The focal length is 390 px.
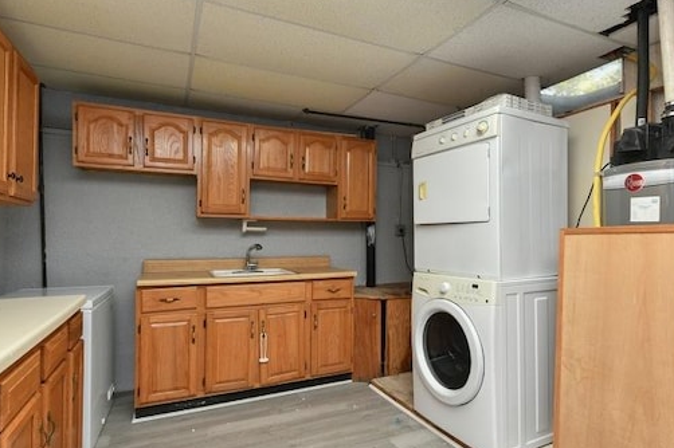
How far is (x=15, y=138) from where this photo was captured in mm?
2045

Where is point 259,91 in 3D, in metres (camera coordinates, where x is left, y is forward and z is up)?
(0.56, 2.99, 0.97)

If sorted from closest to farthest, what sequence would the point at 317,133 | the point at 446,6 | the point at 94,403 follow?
the point at 446,6 < the point at 94,403 < the point at 317,133

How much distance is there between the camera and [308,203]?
12.3 feet

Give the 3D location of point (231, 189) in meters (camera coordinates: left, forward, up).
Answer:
(0.83, 3.19, 0.27)

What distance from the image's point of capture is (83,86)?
9.79 feet

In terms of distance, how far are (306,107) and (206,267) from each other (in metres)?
1.59

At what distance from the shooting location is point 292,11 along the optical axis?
6.39 feet

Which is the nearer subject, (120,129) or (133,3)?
(133,3)

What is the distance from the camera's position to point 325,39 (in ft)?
7.24

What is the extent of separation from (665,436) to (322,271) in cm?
248

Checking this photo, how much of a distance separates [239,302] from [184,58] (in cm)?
163

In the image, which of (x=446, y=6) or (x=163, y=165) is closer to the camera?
(x=446, y=6)

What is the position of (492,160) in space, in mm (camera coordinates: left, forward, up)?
(-810, 1970, 328)

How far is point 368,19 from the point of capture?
1.99 meters

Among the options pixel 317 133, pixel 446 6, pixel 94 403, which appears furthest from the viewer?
pixel 317 133

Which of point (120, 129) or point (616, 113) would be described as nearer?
point (616, 113)

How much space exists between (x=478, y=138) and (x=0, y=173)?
90.0 inches

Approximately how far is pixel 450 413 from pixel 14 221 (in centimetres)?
322

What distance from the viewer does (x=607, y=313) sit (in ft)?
5.06

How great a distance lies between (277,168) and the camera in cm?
332

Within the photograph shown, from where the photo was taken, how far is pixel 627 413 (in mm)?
1443

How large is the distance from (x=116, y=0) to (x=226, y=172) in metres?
1.41
